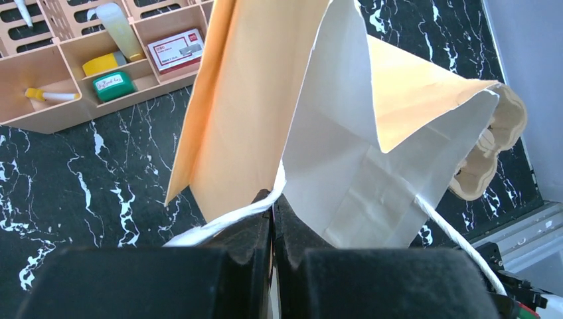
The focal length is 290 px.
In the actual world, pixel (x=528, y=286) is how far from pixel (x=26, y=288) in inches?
26.5 inches
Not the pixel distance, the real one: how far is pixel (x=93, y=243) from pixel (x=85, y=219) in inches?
1.3 inches
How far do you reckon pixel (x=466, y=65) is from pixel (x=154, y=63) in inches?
21.6 inches
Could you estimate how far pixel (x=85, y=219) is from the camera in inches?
15.1 inches
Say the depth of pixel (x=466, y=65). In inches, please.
21.2 inches
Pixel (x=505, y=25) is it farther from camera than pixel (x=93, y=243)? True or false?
true
